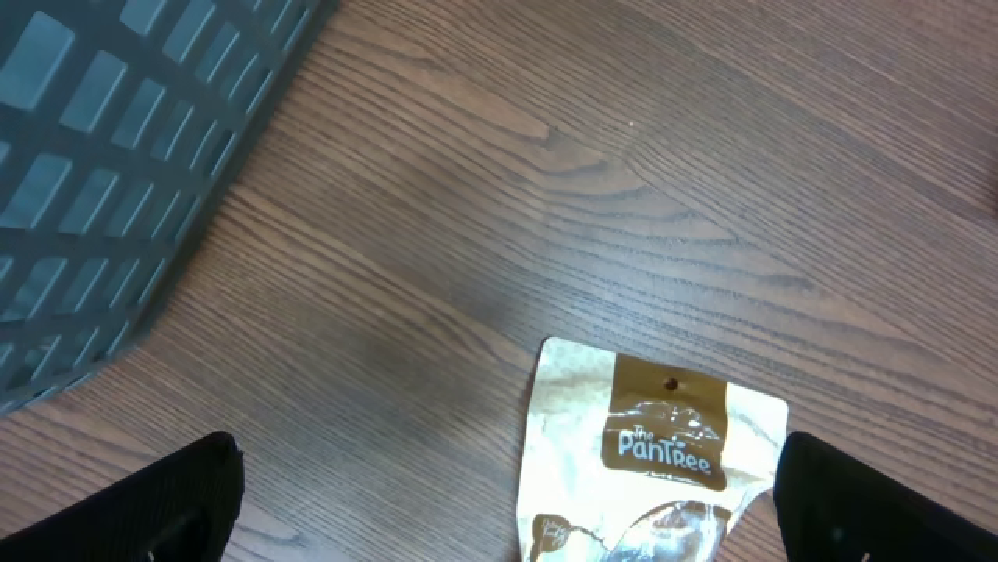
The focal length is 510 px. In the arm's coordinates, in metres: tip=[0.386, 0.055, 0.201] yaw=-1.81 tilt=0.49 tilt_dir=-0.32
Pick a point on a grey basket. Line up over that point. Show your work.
Grey basket: at (144, 80)
Where the gripper would land: (483, 349)
Error right in the picture ~ -0.118 m
Error up in the picture ~ 0.105 m
Picture right, in the arm's axes = (cos(yaw), sin(yaw)) = (cos(-1.81), sin(-1.81)) = (-0.237, -0.972)
Picture up, in the arm's axes = (-sin(yaw), cos(yaw)) = (0.972, -0.237)
Move = error right * picture right + error up * picture up = -0.118 * (-0.237, -0.972) + 0.105 * (0.972, -0.237) = (0.130, 0.090) m
New position = tip + move = (0.386, 0.055) + (0.130, 0.090) = (0.516, 0.145) m
Length of the move = sqrt(0.130**2 + 0.090**2) = 0.158 m
Lined up before moving (within 0.02 m)? 0.158 >= 0.02, so no
